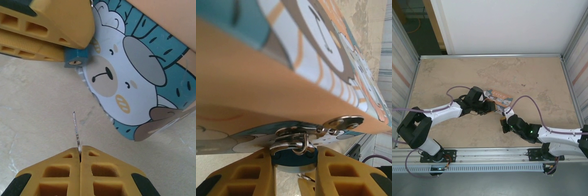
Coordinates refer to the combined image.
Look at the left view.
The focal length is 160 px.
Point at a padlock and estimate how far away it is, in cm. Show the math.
Pixel: (74, 57)
Edges: (64, 57), (88, 57)
Size in the image = 88 − 64 = 24 px
Real size ≈ 1.5 cm
Distance from the camera = focal length × real size ÷ size in the image = 160 × 1.5 ÷ 24 = 10.0 cm
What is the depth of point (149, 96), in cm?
7.9
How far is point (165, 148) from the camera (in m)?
0.150
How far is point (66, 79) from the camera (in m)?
0.205
